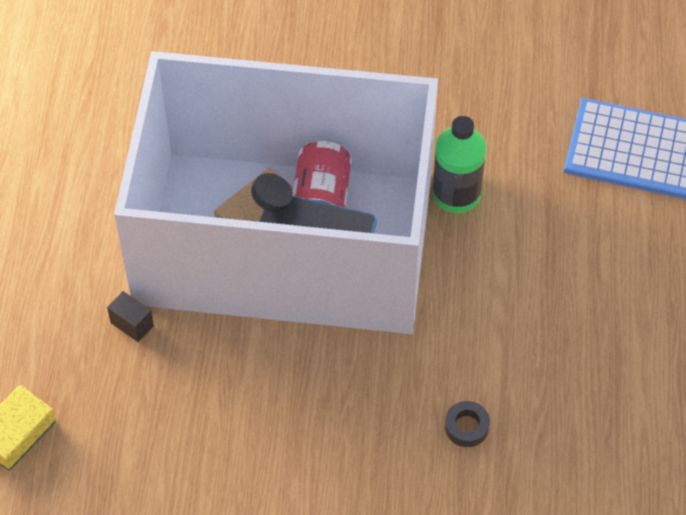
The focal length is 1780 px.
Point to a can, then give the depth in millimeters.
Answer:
(322, 172), 2402 millimeters

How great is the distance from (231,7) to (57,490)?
2.673 feet

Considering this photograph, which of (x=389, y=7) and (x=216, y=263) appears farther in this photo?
(x=389, y=7)

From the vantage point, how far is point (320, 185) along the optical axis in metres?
2.39

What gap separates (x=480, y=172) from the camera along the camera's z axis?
242.3 cm

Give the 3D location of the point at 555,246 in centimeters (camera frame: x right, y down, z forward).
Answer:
(29.2, -1.5, 245.1)

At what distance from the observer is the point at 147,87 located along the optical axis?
232.3 cm

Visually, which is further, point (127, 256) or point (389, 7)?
point (389, 7)

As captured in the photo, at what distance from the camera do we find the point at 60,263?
2.44 metres

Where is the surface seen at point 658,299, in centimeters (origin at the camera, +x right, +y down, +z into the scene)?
(42.6, 5.7, 240.6)

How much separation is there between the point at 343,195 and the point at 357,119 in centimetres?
10.4

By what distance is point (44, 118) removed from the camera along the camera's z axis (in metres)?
2.57

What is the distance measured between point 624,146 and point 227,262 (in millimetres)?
618

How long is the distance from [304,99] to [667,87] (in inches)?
22.30

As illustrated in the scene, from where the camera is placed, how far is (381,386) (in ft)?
7.67

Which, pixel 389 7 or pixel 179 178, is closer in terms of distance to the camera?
pixel 179 178

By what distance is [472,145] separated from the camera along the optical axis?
7.804ft

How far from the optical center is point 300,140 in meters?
2.46
